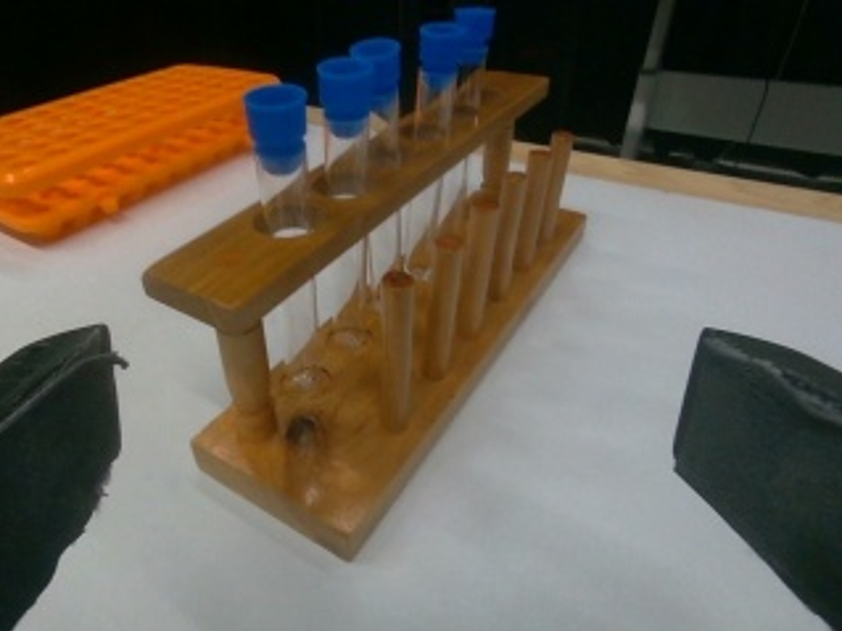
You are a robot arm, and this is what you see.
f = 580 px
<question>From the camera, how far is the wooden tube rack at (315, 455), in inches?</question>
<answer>8 inches.</answer>
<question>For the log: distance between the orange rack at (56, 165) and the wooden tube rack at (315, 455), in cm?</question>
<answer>25 centimetres.</answer>
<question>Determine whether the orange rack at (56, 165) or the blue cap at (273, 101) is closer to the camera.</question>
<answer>The blue cap.</answer>
